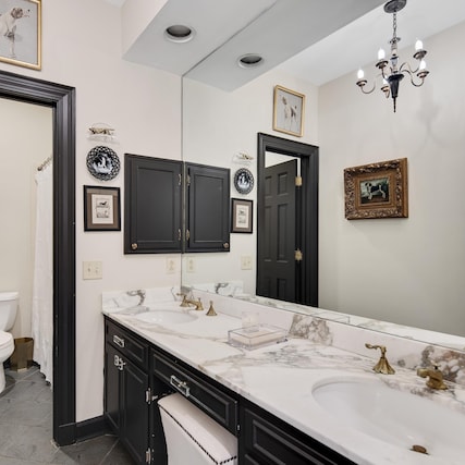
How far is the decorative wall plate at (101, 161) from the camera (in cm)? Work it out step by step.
Opposite edges: (103, 145), (103, 181)
Real size ≈ 23.5 cm
Apparent size = 181 - 145 = 36 px
Focal length ≈ 350 px
Distance from the camera = focal length · real size / apparent size = 350 · 23.5 / 36 = 228.5 cm
